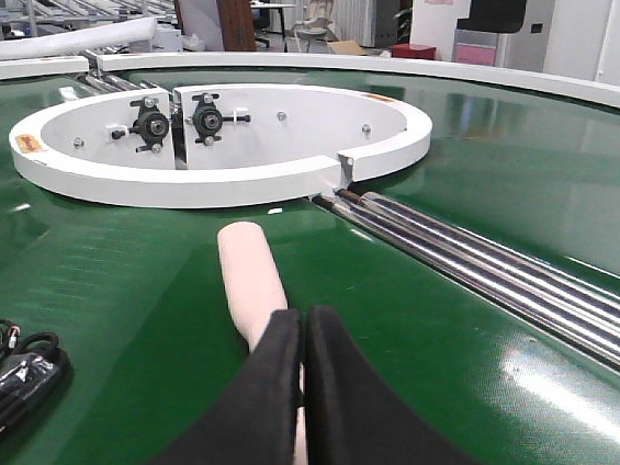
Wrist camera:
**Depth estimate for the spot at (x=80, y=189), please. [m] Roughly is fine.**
0.62 metres

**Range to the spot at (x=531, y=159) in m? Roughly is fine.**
0.82 metres

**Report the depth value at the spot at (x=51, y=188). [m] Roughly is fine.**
0.64 metres

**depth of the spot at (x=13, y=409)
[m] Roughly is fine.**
0.32 metres

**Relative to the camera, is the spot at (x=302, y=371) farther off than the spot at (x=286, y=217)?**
No

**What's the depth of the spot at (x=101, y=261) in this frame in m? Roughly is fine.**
0.50 metres

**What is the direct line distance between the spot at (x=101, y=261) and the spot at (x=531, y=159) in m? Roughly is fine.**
0.63 metres

